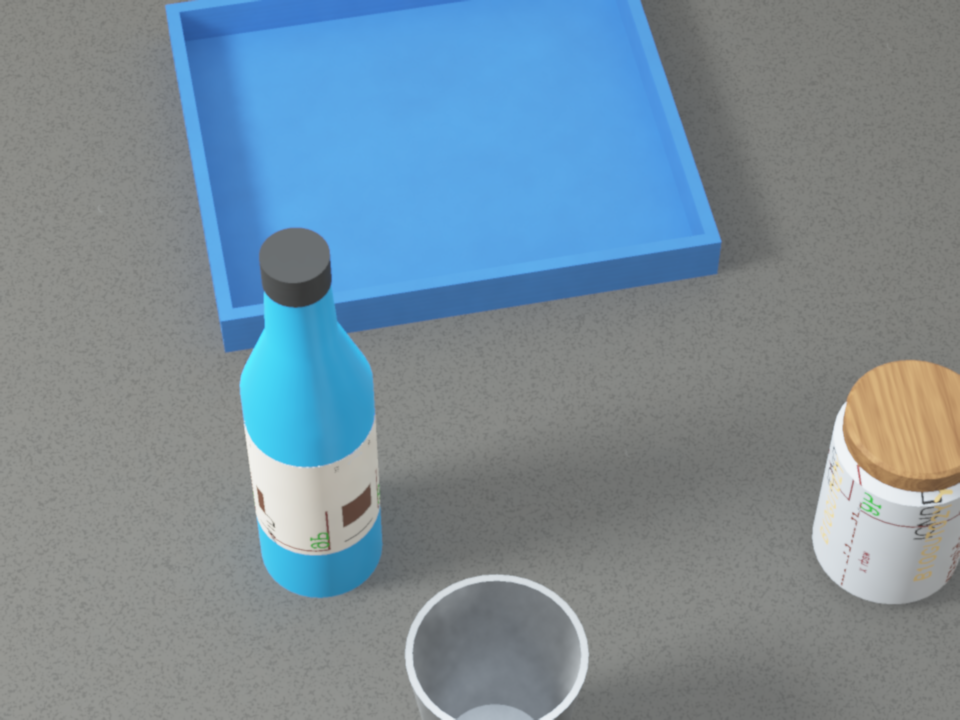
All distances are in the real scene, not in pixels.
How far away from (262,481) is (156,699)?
12.3 centimetres

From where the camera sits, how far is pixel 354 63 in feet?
4.57

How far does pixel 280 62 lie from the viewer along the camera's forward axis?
1.39m

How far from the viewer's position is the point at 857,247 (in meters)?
1.32

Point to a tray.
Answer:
[437,152]

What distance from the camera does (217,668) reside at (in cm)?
116.4

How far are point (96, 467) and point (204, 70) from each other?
274 mm

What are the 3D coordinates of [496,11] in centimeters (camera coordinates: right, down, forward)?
(1.0, -20.4, 141.8)

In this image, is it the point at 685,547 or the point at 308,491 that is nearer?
the point at 308,491

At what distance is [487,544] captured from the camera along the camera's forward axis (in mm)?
1205

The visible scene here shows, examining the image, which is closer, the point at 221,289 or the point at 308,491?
the point at 308,491

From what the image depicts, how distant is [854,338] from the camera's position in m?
1.28

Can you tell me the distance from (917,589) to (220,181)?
446 mm

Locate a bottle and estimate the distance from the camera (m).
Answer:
(310, 428), 1.073 m

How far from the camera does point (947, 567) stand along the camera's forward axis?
1.17 meters

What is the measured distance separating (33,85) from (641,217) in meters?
0.36

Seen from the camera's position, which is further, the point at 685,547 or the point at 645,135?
the point at 645,135

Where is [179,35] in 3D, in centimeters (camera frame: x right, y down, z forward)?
(-17.0, -18.4, 137.2)

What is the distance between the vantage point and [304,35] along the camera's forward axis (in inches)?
55.36
